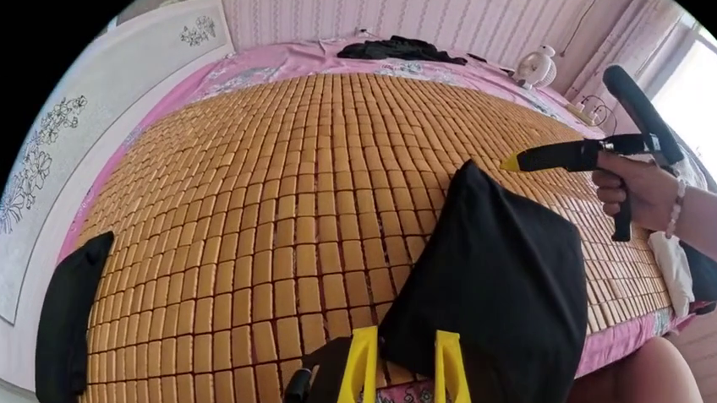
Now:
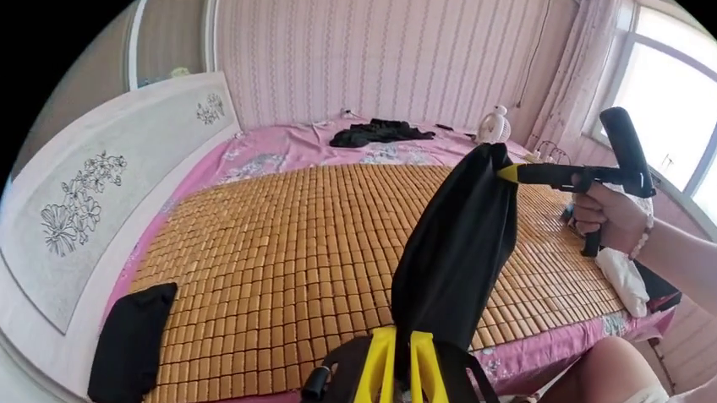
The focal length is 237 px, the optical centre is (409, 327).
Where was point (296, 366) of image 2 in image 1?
[249, 368]
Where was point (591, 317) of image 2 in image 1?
[648, 311]
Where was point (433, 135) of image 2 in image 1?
[464, 62]
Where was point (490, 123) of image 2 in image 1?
[534, 62]
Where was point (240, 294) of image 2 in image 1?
[180, 240]
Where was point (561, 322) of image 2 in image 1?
[624, 315]
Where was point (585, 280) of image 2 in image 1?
[641, 263]
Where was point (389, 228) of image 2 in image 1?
[412, 145]
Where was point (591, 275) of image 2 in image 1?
[645, 256]
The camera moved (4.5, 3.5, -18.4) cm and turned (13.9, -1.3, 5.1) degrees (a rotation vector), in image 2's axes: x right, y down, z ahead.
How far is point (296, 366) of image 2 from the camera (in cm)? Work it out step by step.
Match in image 1: (249, 368)
Lens distortion: too large to triangulate
Depth by eye ≈ 36.9 cm
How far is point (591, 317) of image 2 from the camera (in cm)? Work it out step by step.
Match in image 1: (648, 311)
Lens distortion: too large to triangulate
Depth by eye ≈ 54.7 cm
